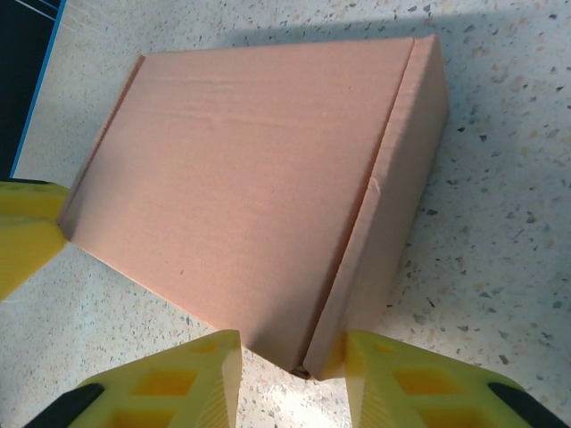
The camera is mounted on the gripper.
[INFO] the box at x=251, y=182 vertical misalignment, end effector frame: up by 31 mm
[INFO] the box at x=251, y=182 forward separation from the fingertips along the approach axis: 41 mm
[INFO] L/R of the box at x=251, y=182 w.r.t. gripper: left
